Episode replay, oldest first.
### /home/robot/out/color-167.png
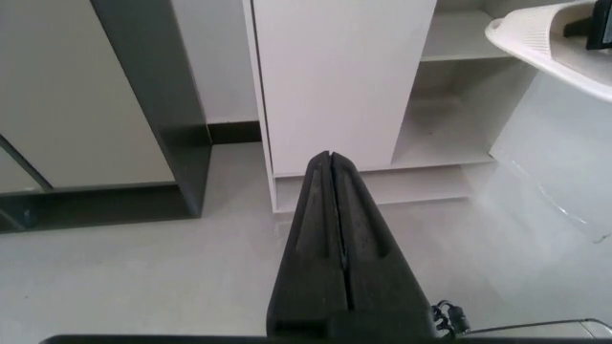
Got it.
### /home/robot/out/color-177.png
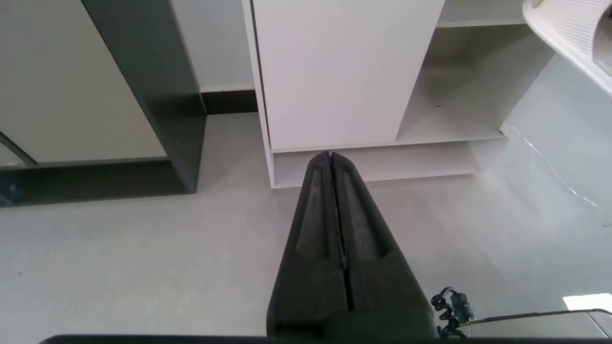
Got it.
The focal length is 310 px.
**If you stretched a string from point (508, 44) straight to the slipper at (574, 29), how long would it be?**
23.2 cm

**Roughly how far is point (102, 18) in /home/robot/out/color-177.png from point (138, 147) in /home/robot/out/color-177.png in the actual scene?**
20.5 cm

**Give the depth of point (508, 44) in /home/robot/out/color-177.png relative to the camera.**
52.5 cm

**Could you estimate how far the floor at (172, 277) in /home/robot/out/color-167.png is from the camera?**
56.0 cm

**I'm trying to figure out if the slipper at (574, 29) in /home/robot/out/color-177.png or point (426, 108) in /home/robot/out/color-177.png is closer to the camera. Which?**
the slipper at (574, 29) in /home/robot/out/color-177.png

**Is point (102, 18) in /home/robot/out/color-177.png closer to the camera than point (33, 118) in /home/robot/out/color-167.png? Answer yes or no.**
yes

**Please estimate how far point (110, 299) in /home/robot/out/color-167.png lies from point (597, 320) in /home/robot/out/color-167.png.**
83.3 cm

